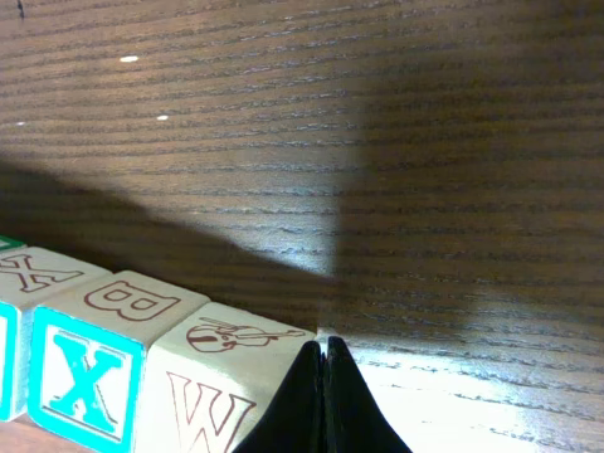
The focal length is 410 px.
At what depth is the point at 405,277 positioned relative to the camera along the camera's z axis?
0.098m

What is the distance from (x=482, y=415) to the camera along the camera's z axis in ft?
0.324

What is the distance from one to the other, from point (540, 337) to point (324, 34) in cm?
8.5

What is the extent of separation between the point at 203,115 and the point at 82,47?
4.1 centimetres

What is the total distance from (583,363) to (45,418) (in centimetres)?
12.8

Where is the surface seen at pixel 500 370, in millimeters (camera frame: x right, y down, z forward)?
(47, 34, 95)

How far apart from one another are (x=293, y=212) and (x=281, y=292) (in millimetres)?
22

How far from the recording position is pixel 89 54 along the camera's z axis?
11.2 cm

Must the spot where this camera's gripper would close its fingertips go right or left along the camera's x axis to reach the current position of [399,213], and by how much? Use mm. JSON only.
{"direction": "right", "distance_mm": 20}

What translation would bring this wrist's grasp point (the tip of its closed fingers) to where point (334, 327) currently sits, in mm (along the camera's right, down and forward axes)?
(6, -8, 11)

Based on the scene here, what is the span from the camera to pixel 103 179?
0.390 ft

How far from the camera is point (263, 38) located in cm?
9.6

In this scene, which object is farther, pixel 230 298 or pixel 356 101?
pixel 230 298

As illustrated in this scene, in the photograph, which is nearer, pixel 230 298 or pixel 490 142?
pixel 490 142

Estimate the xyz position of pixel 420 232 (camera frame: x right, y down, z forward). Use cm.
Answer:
(2.8, 0.1, 9.4)

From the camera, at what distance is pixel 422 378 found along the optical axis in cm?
10.2

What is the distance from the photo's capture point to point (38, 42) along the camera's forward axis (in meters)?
0.116

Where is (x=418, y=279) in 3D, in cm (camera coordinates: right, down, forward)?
(2.8, 1.3, 9.7)

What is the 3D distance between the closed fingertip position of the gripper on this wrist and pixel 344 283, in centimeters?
2.3

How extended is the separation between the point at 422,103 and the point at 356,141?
17mm

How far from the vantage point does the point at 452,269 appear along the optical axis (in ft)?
0.308

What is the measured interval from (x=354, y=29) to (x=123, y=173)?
73 mm

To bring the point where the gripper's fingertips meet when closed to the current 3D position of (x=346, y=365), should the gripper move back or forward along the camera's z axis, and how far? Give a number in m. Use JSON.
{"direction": "back", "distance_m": 0.017}

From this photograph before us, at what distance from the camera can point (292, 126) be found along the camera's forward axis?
0.324 ft

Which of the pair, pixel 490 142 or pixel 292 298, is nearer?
pixel 490 142
